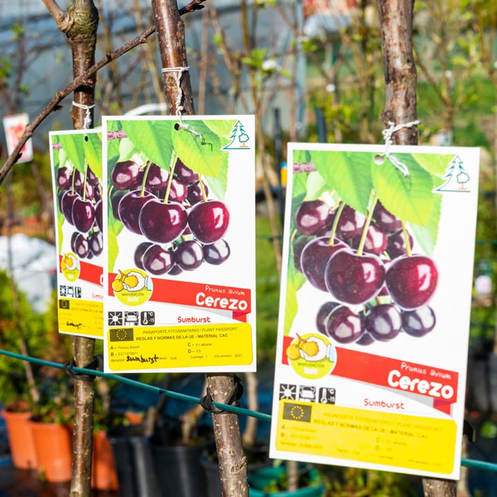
gripper opening for the plant label tag @ column 376, row 307 = 108 millimetres.
camera depth of the white string tie @ column 390, row 142 = 659 millimetres.
the plant label tag @ column 376, row 307 camera range = 654 millimetres.
the black zip tie @ column 228, row 401 distance from lens = 732 millimetres.
